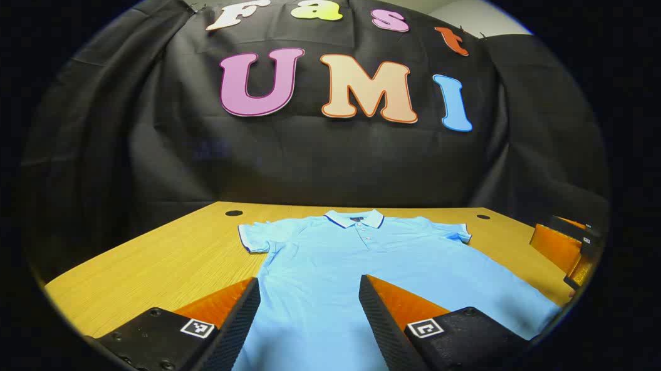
### How far is the light blue short-sleeved polo at pixel x=344, y=268 from where the picture was taken? Tell me briefly.
277 mm, roughly.

### If I drew a straight line from the light blue short-sleeved polo at pixel x=344, y=268 to the yellow wood-grain table at pixel x=161, y=268, how long would it be? Tell me briefly.
My estimate is 287 mm.

### Estimate how far from the lens the yellow wood-grain table at pixel x=161, y=268 is. Tell me briefly.
Depth: 198 mm.

### How far does pixel x=159, y=249 lie from the point of view of this shot? Tell me briefly.
249 mm, roughly.

